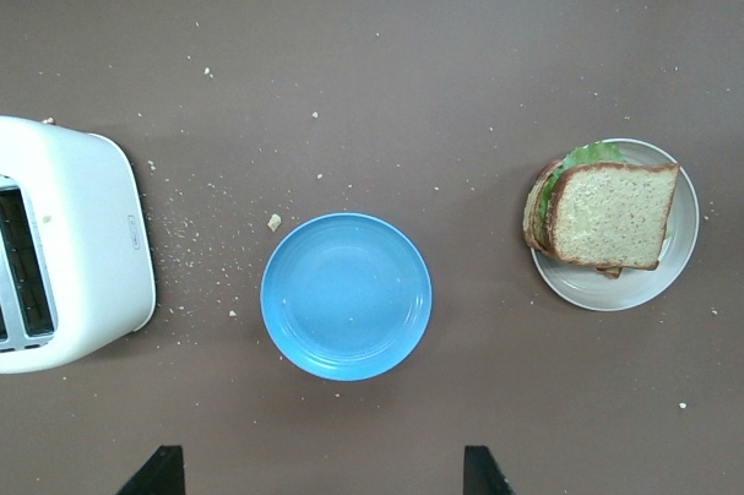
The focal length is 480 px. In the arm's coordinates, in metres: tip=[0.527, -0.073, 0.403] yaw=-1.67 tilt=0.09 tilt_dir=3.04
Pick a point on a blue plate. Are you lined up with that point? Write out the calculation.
Blue plate: at (345, 282)
Going straight down, the gripper lands at: (347, 270)
Error right in the image ≈ -0.004 m
Error up in the image ≈ -0.014 m
Image right, in the arm's axes = (cos(yaw), sin(yaw)) = (cos(-1.67), sin(-1.67)) = (-0.099, -0.995)
Image up, in the arm's axes = (-sin(yaw), cos(yaw)) = (0.995, -0.099)
Move = error right × image right + error up × image up = -0.004 × (-0.099, -0.995) + (-0.014) × (0.995, -0.099) = (-0.014, 0.005) m
Target = tip + move = (0.527, -0.073) + (-0.014, 0.005) = (0.513, -0.068) m
Length of the move = √((-0.014)² + 0.005²) = 0.015 m
Lined up (within 0.02 m)? 0.015 < 0.02, so yes
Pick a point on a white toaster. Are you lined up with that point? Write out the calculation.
White toaster: at (55, 277)
Going straight down, the gripper lands at: (347, 270)
Error right in the image ≈ -0.244 m
Error up in the image ≈ 0.026 m
Image right, in the arm's axes = (cos(yaw), sin(yaw)) = (cos(-1.67), sin(-1.67)) = (-0.099, -0.995)
Image up, in the arm's axes = (-sin(yaw), cos(yaw)) = (0.995, -0.099)
Move = error right × image right + error up × image up = -0.244 × (-0.099, -0.995) + 0.026 × (0.995, -0.099) = (0.050, 0.240) m
Target = tip + move = (0.527, -0.073) + (0.050, 0.240) = (0.577, 0.167) m
Length of the move = √(0.050² + 0.240²) = 0.245 m
Lined up (within 0.02 m)? 0.245 ≥ 0.02, so no
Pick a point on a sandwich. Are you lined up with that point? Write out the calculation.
Sandwich: at (598, 208)
Going straight down, the gripper lands at: (347, 270)
Error right in the image ≈ 0.258 m
Error up in the image ≈ 0.069 m
Image right, in the arm's axes = (cos(yaw), sin(yaw)) = (cos(-1.67), sin(-1.67)) = (-0.099, -0.995)
Image up, in the arm's axes = (-sin(yaw), cos(yaw)) = (0.995, -0.099)
Move = error right × image right + error up × image up = 0.258 × (-0.099, -0.995) + 0.069 × (0.995, -0.099) = (0.043, -0.264) m
Target = tip + move = (0.527, -0.073) + (0.043, -0.264) = (0.570, -0.337) m
Length of the move = √(0.043² + (-0.264)²) = 0.267 m
Lined up (within 0.02 m)? 0.267 ≥ 0.02, so no
